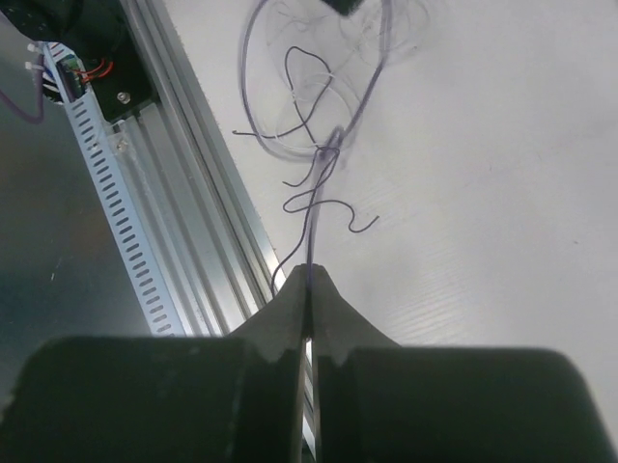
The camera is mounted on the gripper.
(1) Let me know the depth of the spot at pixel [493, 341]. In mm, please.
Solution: 345
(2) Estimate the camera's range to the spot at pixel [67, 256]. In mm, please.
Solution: 442
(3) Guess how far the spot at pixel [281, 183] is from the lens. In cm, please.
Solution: 39.4
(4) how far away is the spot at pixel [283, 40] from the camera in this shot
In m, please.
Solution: 0.401
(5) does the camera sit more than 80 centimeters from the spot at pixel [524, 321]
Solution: no
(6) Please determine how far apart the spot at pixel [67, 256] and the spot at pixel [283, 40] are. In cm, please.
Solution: 35.1
